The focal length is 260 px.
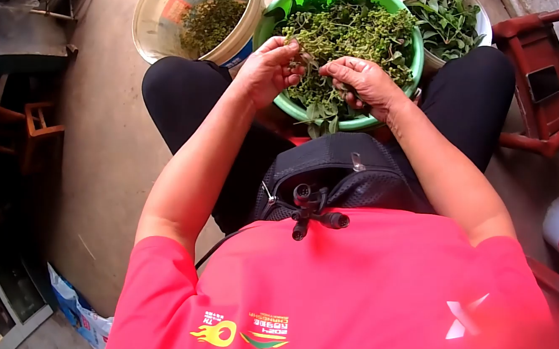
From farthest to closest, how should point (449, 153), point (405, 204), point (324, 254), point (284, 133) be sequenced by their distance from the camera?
point (284, 133), point (449, 153), point (405, 204), point (324, 254)

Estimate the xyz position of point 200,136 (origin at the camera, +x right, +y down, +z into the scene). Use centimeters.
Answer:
(-10.5, -5.2, 33.0)

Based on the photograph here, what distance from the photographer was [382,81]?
33.1 centimetres

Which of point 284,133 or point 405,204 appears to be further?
point 284,133

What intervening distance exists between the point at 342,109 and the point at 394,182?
11.20 inches

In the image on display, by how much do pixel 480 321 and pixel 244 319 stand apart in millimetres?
180

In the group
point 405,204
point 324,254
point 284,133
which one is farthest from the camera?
point 284,133

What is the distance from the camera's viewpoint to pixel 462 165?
0.277 metres

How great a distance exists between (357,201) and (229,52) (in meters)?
0.393

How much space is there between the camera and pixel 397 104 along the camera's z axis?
0.327 meters

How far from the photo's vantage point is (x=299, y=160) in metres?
0.313

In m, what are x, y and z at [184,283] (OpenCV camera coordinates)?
(-0.092, 0.101, 0.216)

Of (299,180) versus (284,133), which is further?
(284,133)

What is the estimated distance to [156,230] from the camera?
28.5 cm

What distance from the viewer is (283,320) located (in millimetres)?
165

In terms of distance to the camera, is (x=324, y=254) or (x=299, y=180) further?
(x=299, y=180)

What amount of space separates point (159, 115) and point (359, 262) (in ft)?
1.169

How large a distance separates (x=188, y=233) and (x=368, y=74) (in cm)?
32.4

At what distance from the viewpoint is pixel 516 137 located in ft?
1.676

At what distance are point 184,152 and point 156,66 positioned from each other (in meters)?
0.186

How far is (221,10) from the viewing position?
0.619 m

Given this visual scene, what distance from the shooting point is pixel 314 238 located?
224 millimetres

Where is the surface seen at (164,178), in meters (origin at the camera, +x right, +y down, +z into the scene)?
(-0.148, 0.004, 0.308)
